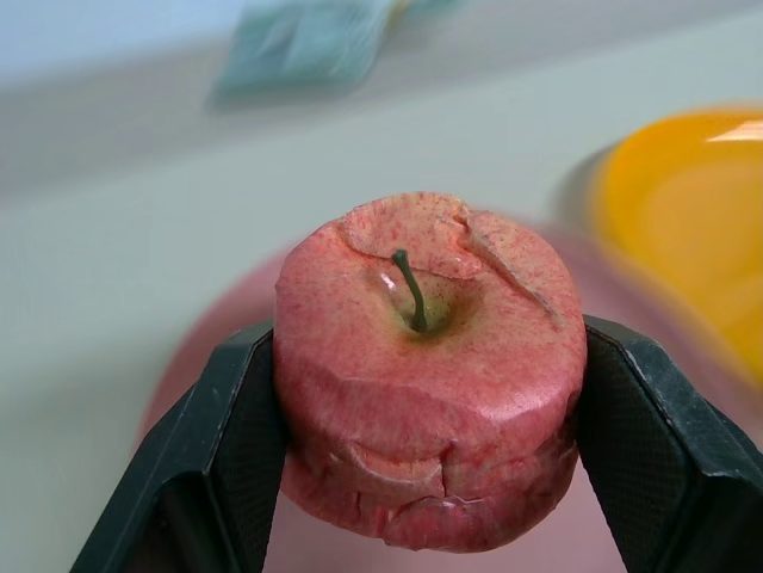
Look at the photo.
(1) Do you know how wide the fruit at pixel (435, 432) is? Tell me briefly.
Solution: roughly 5.0 centimetres
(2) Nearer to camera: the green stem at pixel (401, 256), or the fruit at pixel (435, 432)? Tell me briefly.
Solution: The fruit is in front.
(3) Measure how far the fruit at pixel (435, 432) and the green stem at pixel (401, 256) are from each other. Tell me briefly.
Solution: Around 3.6 centimetres, point to point.
